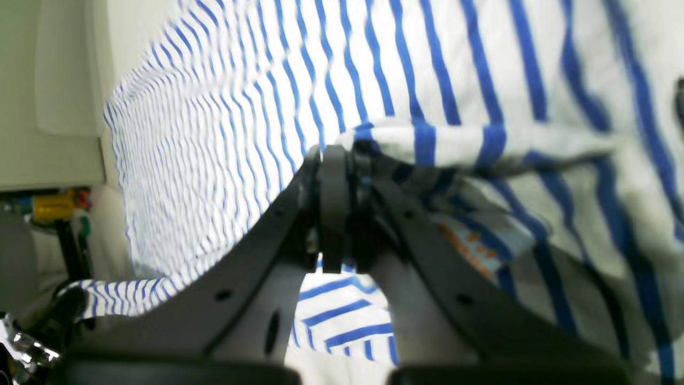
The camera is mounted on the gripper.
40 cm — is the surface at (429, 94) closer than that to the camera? yes
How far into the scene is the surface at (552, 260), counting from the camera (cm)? 12.2 cm
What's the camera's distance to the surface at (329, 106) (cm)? 19.6 cm
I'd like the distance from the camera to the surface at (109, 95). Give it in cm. 55.5 cm
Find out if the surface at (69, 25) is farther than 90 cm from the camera no
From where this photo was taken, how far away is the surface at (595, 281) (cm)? 11.4 cm
